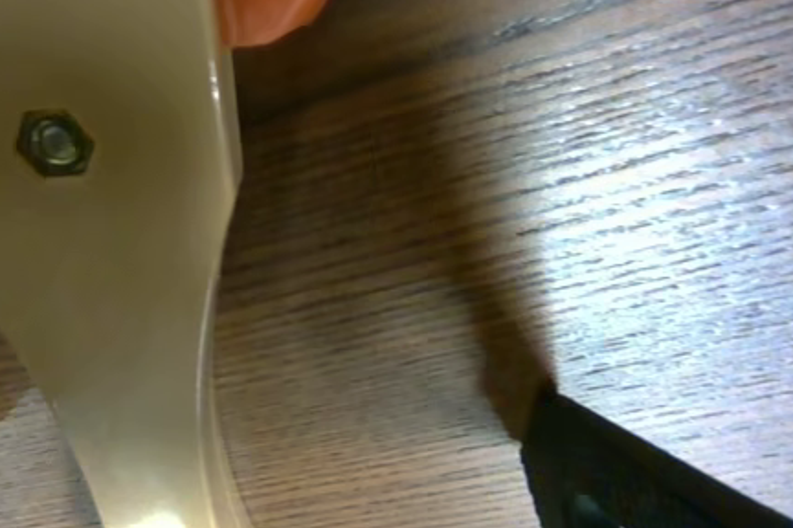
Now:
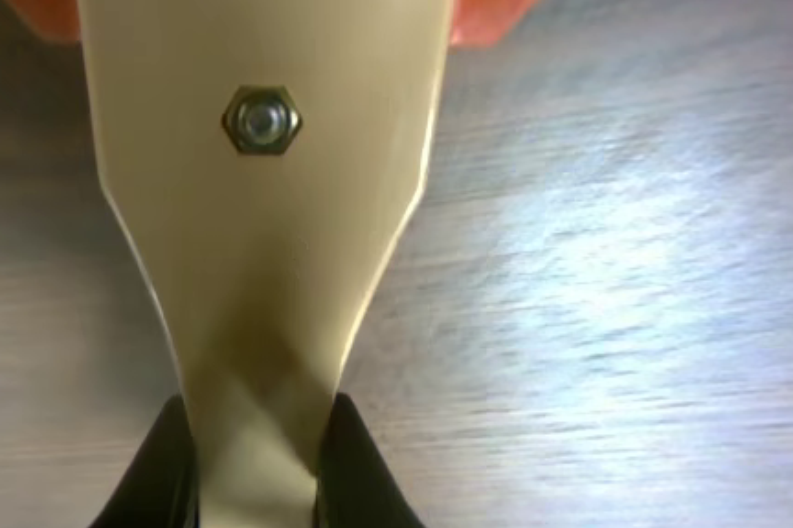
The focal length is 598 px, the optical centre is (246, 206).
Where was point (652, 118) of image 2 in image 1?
[620, 68]
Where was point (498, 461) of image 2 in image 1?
[499, 504]
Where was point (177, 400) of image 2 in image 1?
on the gripper
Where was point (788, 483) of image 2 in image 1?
out of view
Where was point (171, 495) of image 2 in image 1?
on the gripper
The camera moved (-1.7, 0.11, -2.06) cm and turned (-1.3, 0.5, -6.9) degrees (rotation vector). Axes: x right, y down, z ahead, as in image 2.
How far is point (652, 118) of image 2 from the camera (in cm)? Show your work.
Same point in image 1: (620, 68)
Lens distortion: small
Corrected for the turn = (620, 68) rotated by (1.3, -0.5, 6.9) degrees = (629, 100)
Parallax in x = 629 - 652 = -23 px
Pixels from centre = 629 - 246 = 383 px
Depth = (focal length × move right - pixels from centre × move ahead) / parallax = (598 × (-1.7) - 383 × (-2.06)) / (-23) = (-1016.6 - (-788.98)) / (-23) = -227.62 / (-23) = 9.9 cm
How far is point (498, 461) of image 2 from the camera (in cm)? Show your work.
Same point in image 1: (499, 504)
Lens distortion: small
Corrected for the turn = (499, 504) rotated by (1.3, -0.5, 6.9) degrees = (454, 514)
Parallax in y = 514 - 461 = 53 px
Pixels from centre = 514 - 206 = 308 px
Depth = (focal length × move down - pixels from centre × move ahead) / parallax = (598 × 0.11 - 308 × (-2.06)) / 53 = (65.78 - (-634.48)) / 53 = 700.26 / 53 = 13.2 cm
